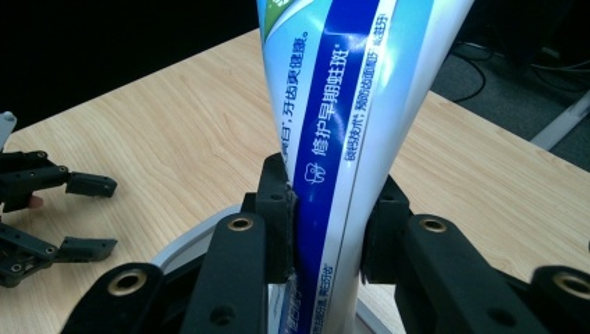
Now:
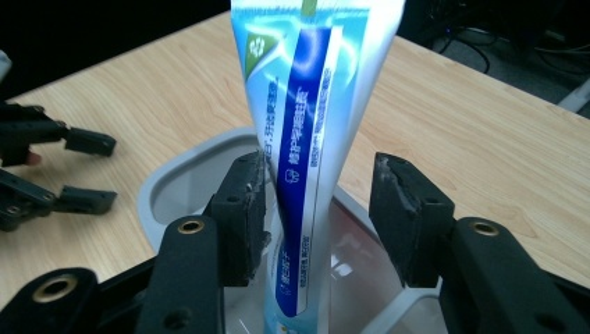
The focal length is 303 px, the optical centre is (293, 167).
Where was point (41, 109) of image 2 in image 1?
[44, 154]
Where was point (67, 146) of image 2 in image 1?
[68, 190]
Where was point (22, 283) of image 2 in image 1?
[21, 333]
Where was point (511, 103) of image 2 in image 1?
[503, 147]
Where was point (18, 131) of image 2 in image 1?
[21, 180]
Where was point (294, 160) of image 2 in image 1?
moved
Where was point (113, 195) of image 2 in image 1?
[113, 242]
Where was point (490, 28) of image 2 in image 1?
[487, 43]
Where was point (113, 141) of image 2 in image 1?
[114, 183]
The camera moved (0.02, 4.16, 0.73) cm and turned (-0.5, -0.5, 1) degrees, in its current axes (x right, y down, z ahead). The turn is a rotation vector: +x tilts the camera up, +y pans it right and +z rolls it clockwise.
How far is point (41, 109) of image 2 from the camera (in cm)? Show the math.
Match in image 1: (44, 154)
Lens distortion: small
Without the rotation = (44, 154) rotated by (0.5, 0.5, -1) degrees = (48, 156)
Shift in y = 156 - 109 = 47 px
Pixels from centre = 156 - 167 = -11 px
Depth = (focal length × move down - pixels from centre × move ahead) / shift = (303 × 4.16 - (-11) × 0.73) / 47 = (1260.48 - (-8.03)) / 47 = 1268.51 / 47 = 27.0 cm
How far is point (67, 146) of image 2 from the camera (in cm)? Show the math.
Match in image 1: (68, 190)
Lens distortion: small
Without the rotation = (68, 190) rotated by (0.5, 0.5, -1) degrees = (73, 191)
Shift in y = 191 - 146 = 45 px
Pixels from centre = 191 - 167 = 24 px
Depth = (focal length × move down - pixels from centre × move ahead) / shift = (303 × 4.16 - 24 × 0.73) / 45 = (1260.48 - 17.52) / 45 = 1242.96 / 45 = 27.6 cm
